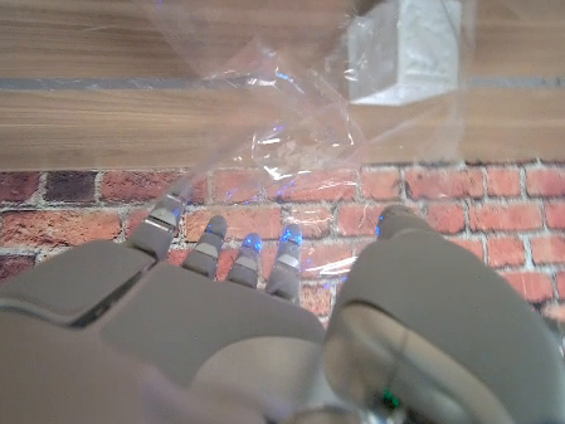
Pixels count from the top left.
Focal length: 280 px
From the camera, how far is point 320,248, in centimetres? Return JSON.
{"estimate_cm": 55.1}

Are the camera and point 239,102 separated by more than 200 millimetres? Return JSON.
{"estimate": true}

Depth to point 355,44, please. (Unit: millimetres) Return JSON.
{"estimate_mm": 251}

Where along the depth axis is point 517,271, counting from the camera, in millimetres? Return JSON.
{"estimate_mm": 628}

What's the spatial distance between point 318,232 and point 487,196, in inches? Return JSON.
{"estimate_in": 15.1}

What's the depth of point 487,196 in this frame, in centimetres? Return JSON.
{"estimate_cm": 63.6}

